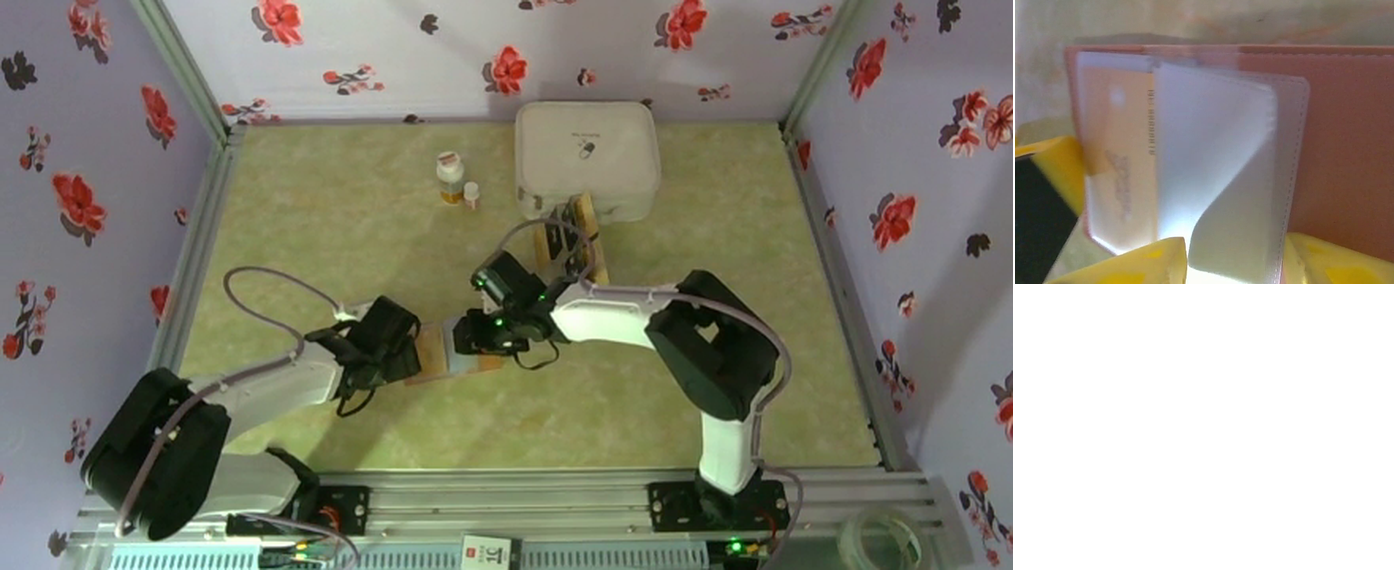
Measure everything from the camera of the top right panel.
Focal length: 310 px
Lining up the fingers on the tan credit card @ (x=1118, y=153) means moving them 0.051m left and 0.005m up.
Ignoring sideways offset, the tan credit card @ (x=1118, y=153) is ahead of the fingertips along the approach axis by 0.050m.
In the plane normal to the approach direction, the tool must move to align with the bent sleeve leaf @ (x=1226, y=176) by 0.002m left and 0.015m up.
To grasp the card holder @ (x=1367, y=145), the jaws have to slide right.
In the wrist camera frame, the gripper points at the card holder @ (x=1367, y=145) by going up.
